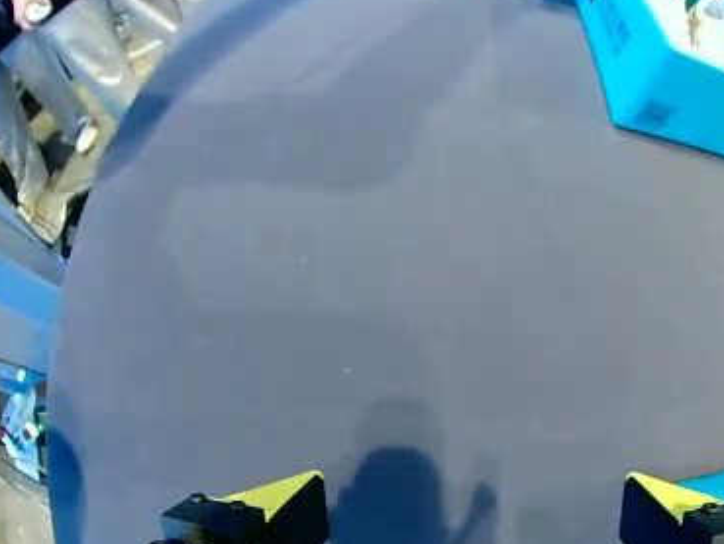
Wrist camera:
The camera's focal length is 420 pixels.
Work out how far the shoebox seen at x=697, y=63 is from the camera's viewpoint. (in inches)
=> 11.0 inches
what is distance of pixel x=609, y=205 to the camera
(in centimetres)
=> 37.0 centimetres
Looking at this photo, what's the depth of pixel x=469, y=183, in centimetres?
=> 39.0 centimetres
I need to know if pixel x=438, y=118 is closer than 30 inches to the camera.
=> yes
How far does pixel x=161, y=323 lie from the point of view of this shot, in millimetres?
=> 370 millimetres
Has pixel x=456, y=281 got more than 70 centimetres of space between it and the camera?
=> no
